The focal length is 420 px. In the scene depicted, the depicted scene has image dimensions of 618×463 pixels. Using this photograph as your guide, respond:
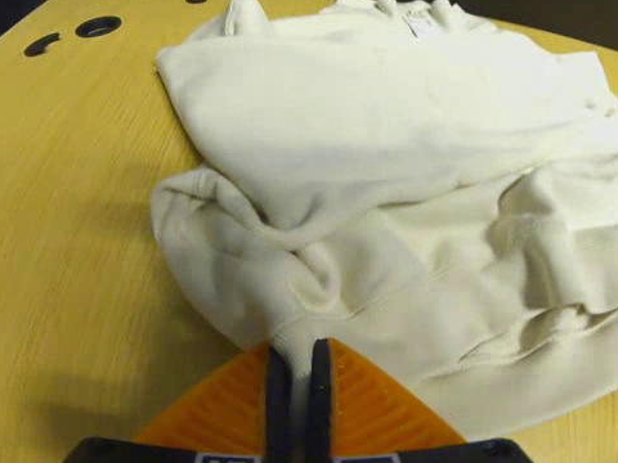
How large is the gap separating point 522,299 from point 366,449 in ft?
0.466

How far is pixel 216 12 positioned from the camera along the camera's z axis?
15.59 inches

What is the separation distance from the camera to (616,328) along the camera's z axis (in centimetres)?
17.6

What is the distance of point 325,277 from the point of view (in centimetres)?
19.3

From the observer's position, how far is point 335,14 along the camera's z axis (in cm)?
37.6

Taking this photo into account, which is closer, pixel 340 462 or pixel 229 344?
pixel 340 462

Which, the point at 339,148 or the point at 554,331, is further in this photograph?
the point at 339,148

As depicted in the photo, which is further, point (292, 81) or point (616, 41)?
point (616, 41)

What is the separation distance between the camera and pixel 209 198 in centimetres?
22.3

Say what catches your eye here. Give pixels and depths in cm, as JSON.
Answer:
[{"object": "cream sweatshirt", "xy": [434, 184], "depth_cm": 22.9}]

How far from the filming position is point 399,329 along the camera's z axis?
0.584 feet

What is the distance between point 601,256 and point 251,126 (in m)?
0.242

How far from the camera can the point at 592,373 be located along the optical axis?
0.163 metres

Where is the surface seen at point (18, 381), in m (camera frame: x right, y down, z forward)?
(-0.147, 0.096, 0.162)

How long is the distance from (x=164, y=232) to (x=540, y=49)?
459 mm

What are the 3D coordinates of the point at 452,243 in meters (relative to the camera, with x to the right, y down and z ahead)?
(0.079, 0.010, 0.219)

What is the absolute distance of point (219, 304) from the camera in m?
0.177

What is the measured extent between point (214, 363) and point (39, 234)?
0.140 meters
